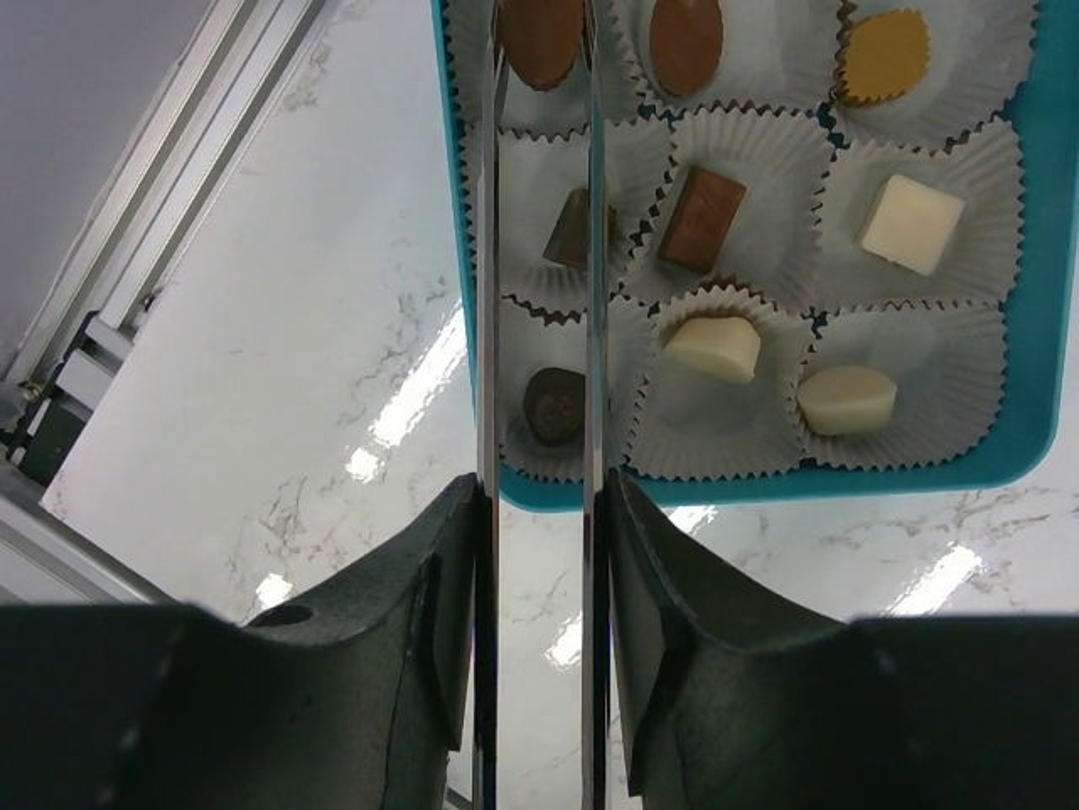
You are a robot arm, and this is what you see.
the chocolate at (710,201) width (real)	0.021 m.
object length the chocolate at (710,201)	0.033 m.
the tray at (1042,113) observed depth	0.202 m.
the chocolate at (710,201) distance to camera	0.233 m.
